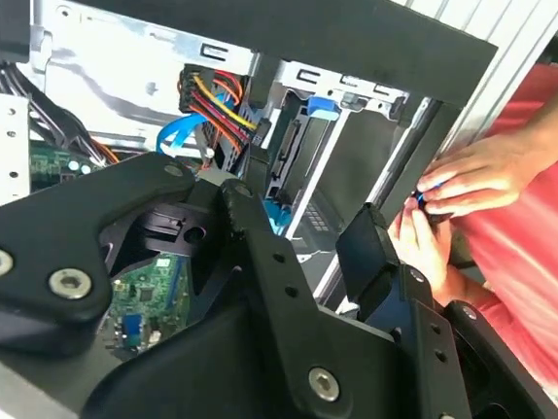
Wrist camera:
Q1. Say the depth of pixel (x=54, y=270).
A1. about 6.5 cm

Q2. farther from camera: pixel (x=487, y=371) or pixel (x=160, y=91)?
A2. pixel (x=160, y=91)

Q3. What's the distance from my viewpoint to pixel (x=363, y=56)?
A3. about 18.3 cm

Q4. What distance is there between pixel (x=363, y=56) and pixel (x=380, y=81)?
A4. about 1.8 cm

